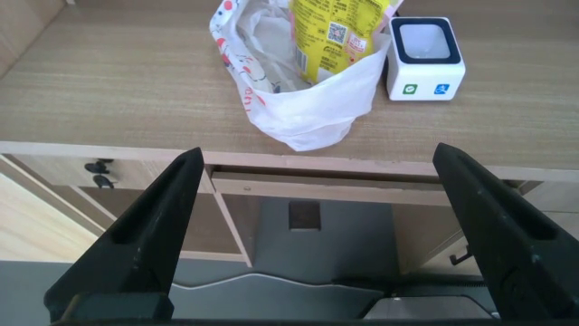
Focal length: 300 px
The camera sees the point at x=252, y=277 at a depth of 996 mm.
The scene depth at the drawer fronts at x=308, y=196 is 509 mm.
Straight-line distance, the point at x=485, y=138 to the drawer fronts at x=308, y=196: 277 mm.
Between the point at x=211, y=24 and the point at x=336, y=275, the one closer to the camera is the point at x=211, y=24.
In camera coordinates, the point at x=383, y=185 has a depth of 467 mm.
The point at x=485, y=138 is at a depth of 408 mm.
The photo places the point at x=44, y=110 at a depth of 415 mm.
